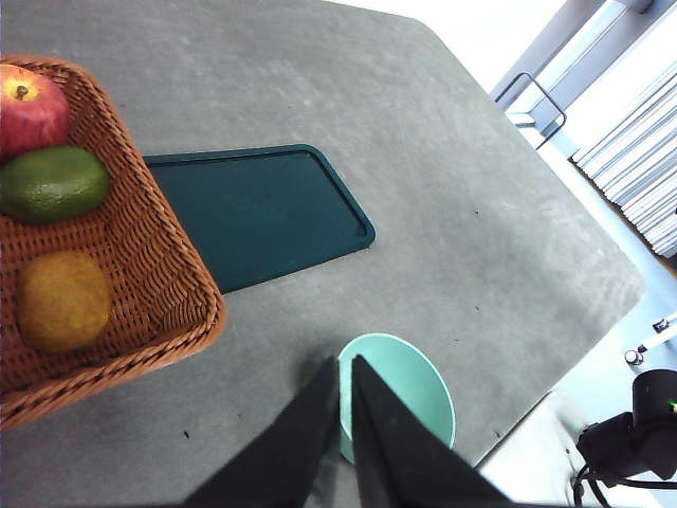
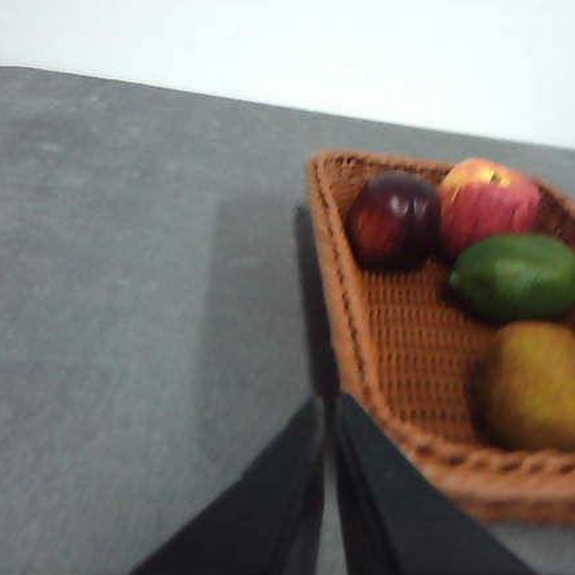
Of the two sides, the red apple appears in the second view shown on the right.
